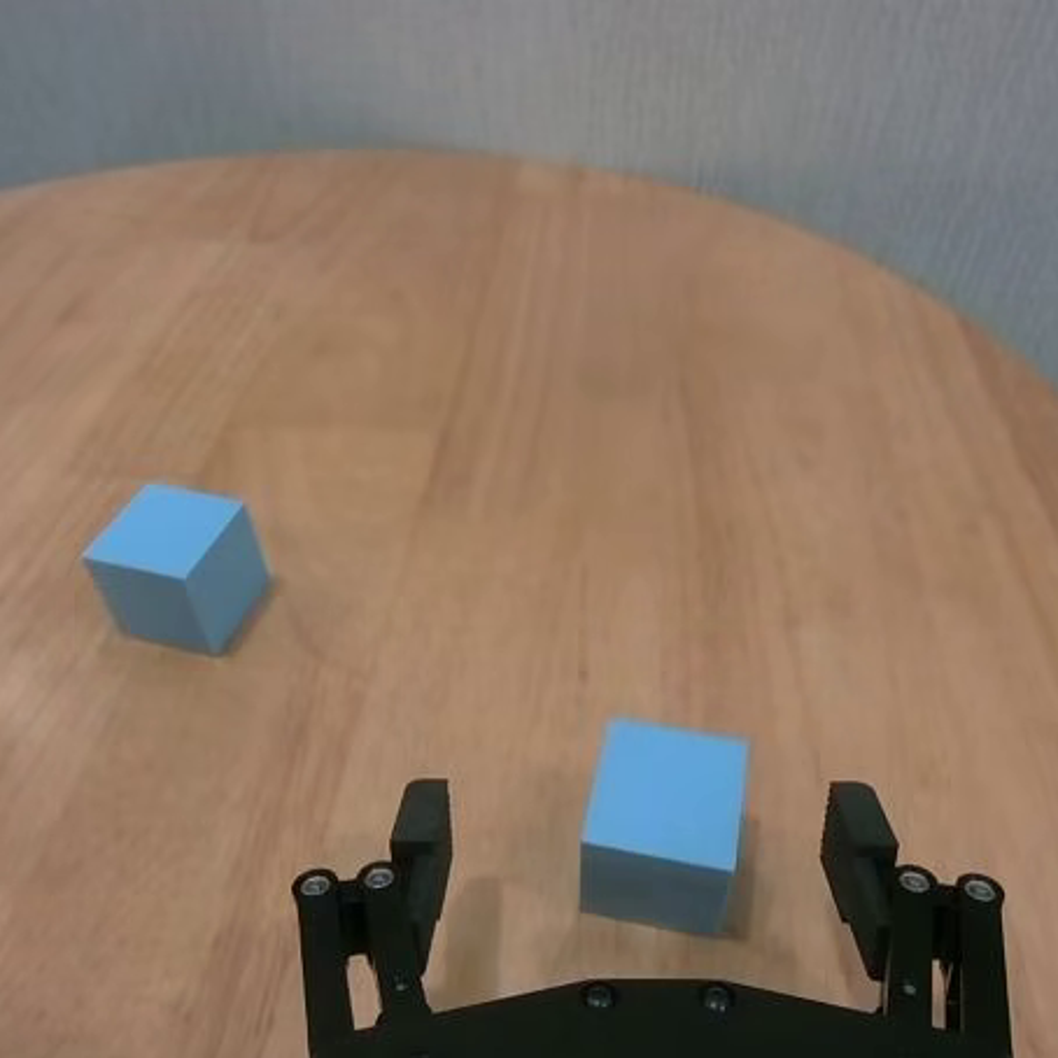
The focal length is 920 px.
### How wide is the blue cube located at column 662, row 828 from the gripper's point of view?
29 mm

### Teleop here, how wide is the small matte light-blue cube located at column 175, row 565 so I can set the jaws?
45 mm

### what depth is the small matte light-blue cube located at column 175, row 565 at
226 mm

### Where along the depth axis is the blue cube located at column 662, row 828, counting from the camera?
177 mm

